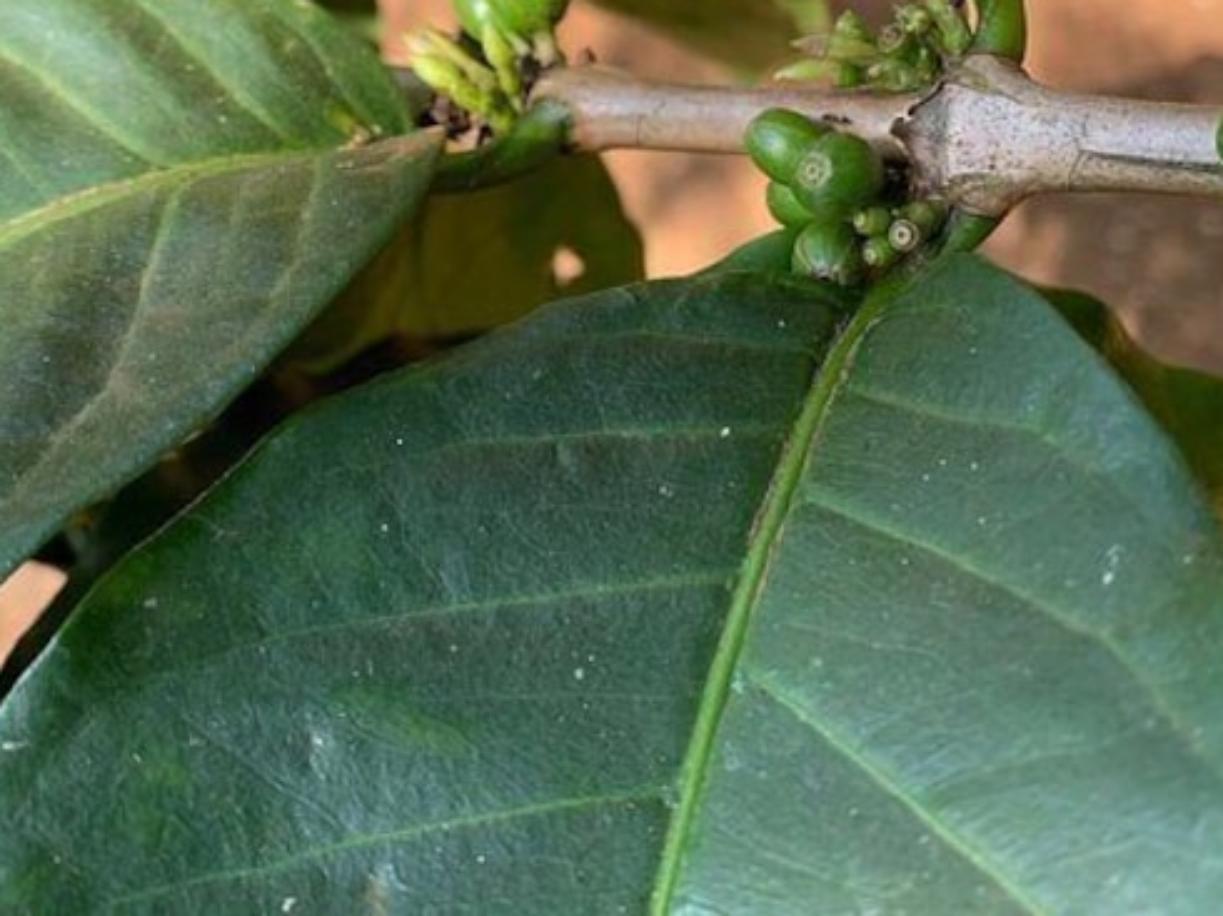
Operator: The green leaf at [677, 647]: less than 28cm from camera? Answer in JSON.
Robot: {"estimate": true}
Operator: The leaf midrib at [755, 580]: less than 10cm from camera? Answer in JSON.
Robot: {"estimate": false}
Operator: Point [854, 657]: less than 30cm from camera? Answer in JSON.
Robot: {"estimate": true}
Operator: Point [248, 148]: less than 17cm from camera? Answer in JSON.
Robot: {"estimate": false}
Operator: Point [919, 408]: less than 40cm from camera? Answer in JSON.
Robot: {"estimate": true}
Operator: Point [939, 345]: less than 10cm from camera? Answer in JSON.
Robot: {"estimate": false}
